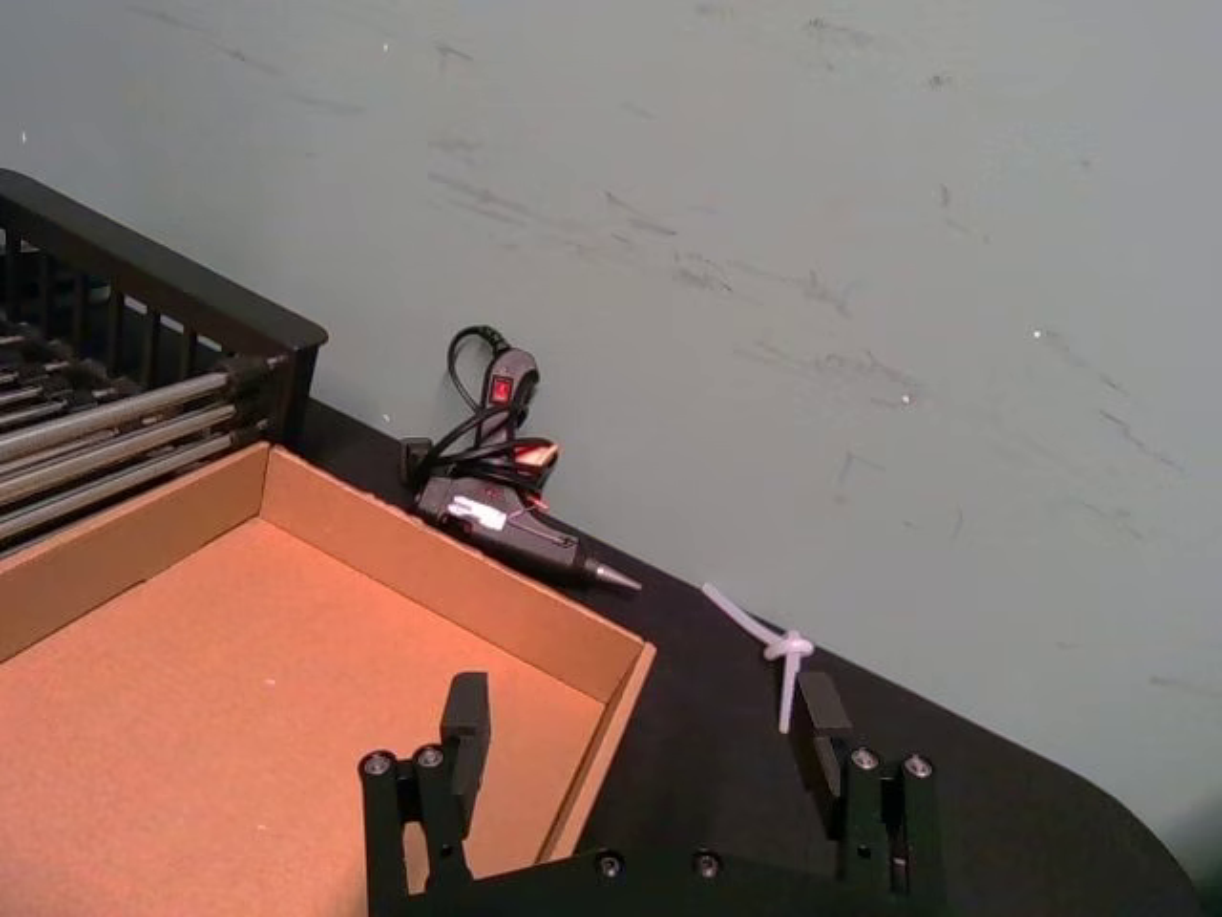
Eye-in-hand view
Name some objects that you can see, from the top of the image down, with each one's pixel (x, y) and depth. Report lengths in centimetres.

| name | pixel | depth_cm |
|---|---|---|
| black rack with metal rods | [126, 363] | 38.3 |
| black soldering iron | [482, 484] | 38.9 |
| white plastic zip tie | [791, 646] | 38.6 |
| cardboard box | [197, 673] | 27.2 |

